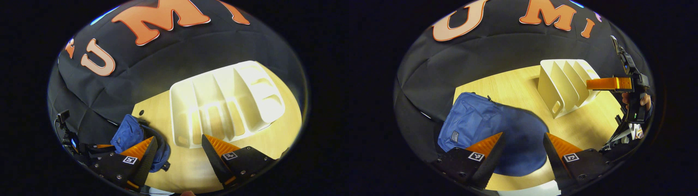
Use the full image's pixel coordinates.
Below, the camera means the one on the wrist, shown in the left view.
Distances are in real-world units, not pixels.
| pixel x=144, y=89–pixel x=204, y=69 distance | 43.7 cm. |
| pixel x=141, y=49 camera distance | 33.0 cm. |
| pixel x=151, y=114 z-depth | 54.8 cm. |
| pixel x=140, y=109 depth from viewpoint | 65.3 cm. |
| camera-to-pixel x=118, y=109 distance | 72.9 cm. |
